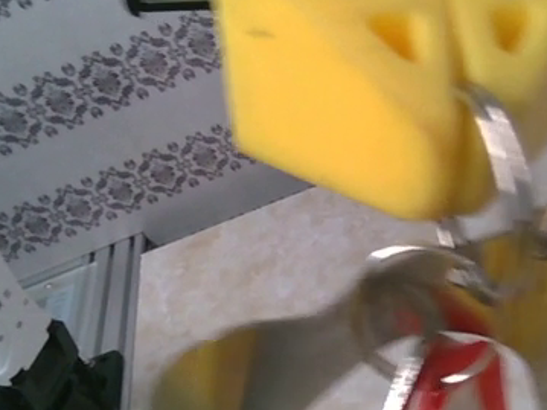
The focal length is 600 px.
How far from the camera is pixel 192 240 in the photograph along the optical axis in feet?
2.56

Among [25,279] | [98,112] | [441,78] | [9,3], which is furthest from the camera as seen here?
[25,279]

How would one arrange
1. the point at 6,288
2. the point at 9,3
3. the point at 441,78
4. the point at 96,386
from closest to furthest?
the point at 441,78 → the point at 6,288 → the point at 96,386 → the point at 9,3

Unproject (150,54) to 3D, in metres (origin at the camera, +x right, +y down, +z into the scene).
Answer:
(-0.137, -0.169, 0.714)

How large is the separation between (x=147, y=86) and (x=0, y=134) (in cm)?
18.1

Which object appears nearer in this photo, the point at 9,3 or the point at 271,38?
the point at 271,38

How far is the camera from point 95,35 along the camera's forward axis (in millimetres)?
699

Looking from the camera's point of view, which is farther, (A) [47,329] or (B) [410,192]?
(A) [47,329]

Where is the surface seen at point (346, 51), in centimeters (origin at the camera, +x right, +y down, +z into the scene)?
(0.8, -1.6, 6.3)

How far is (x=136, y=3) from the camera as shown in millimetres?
142

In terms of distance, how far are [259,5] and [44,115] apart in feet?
2.38

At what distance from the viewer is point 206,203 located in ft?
2.72

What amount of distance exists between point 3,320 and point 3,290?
0.074 feet

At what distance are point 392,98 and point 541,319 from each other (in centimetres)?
48.8

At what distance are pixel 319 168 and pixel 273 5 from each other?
0.02 meters

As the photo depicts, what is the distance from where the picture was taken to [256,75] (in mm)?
75

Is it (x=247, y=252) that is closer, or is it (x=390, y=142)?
(x=390, y=142)

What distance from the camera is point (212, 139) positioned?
30.65 inches

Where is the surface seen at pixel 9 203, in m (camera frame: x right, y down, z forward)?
(-0.329, 0.000, 0.797)

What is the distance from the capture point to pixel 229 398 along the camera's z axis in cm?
55.1

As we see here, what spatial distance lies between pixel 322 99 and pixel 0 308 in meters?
0.44

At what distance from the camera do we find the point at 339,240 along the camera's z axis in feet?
2.20

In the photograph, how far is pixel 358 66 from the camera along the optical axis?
0.06 metres
